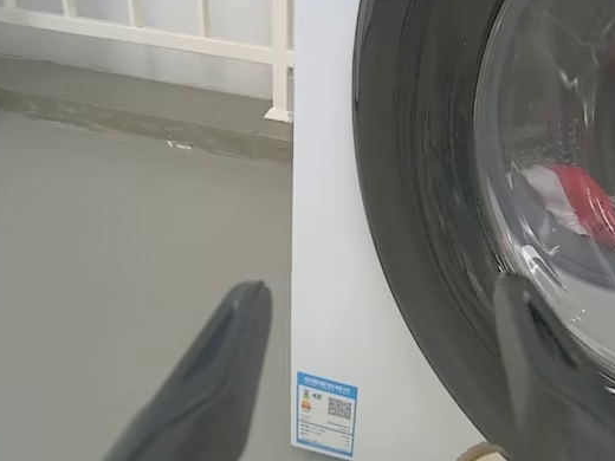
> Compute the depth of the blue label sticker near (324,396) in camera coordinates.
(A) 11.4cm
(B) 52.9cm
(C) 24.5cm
B
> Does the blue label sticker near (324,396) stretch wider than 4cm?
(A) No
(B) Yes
B
